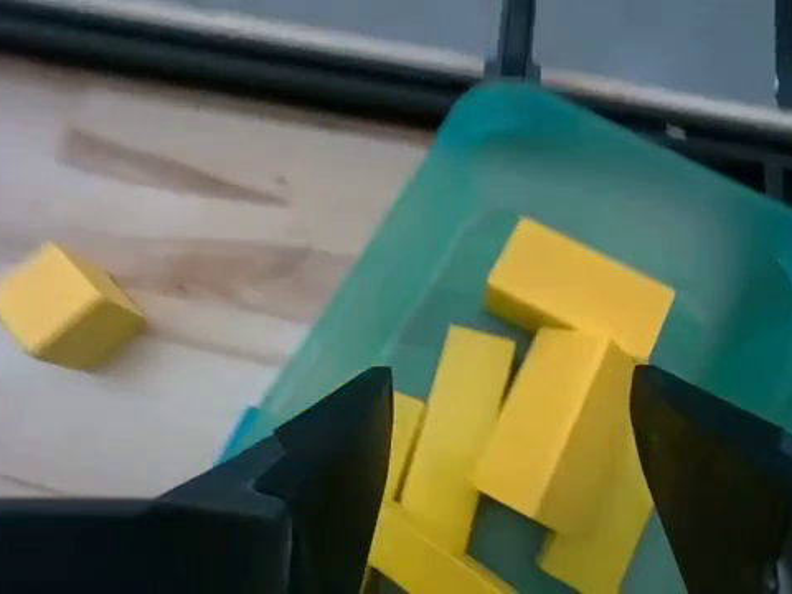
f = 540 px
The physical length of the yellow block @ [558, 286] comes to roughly 5.9 centimetres.
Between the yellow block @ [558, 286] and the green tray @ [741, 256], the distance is 6.8 centimetres.
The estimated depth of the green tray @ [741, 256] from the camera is 18.9 centimetres.
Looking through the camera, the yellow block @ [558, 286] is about 18.3 centimetres away.
